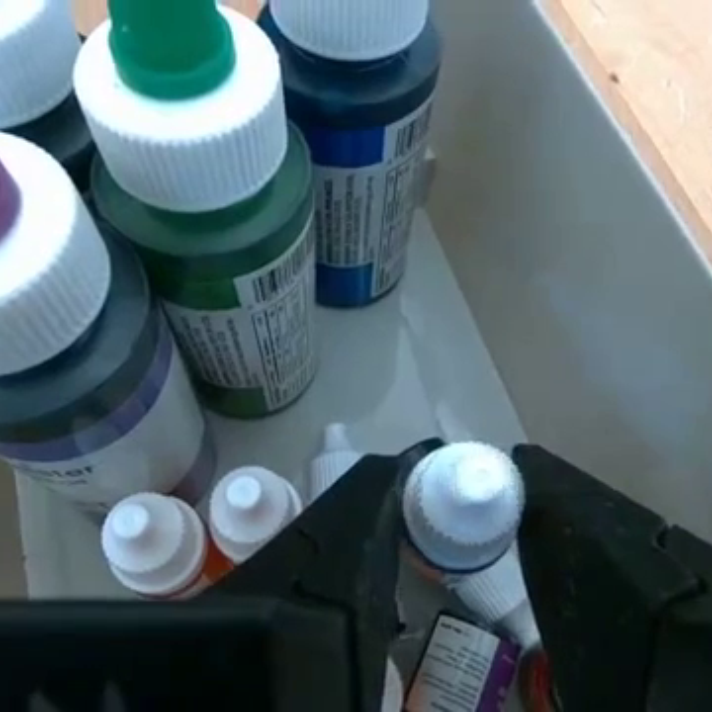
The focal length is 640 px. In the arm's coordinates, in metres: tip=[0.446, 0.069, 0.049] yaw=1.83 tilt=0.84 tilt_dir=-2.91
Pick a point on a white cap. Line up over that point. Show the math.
White cap: pixel (463, 491)
Going straight down, the gripper lands at: (456, 468)
Error right in the image ≈ -0.002 m
Error up in the image ≈ -0.011 m
Image right, in the arm's axes = (cos(yaw), sin(yaw)) = (cos(1.83), sin(1.83)) = (-0.256, 0.967)
Image up, in the arm's axes = (-sin(yaw), cos(yaw)) = (-0.967, -0.256)
Move = error right × image right + error up × image up = -0.002 × (-0.256, 0.967) + (-0.011) × (-0.967, -0.256) = (0.011, 0.001) m
New position = tip + move = (0.446, 0.069) + (0.011, 0.001) = (0.457, 0.070) m
Length of the move = √(0.011² + 0.001²) = 0.011 m
Lined up to begin with (within 0.02 m)? 0.011 < 0.02, so yes
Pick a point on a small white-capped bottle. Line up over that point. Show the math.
Small white-capped bottle: pixel (491, 592)
Going straight down, the gripper lands at: (456, 468)
Error right in the image ≈ 0.013 m
Error up in the image ≈ -0.015 m
Image right, in the arm's axes = (cos(yaw), sin(yaw)) = (cos(1.83), sin(1.83)) = (-0.256, 0.967)
Image up, in the arm's axes = (-sin(yaw), cos(yaw)) = (-0.967, -0.256)
Move = error right × image right + error up × image up = 0.013 × (-0.256, 0.967) + (-0.015) × (-0.967, -0.256) = (0.011, 0.016) m
New position = tip + move = (0.446, 0.069) + (0.011, 0.016) = (0.457, 0.085) m
Length of the move = √(0.011² + 0.016²) = 0.019 m
Lined up to begin with (within 0.02 m)? 0.019 < 0.02, so yes
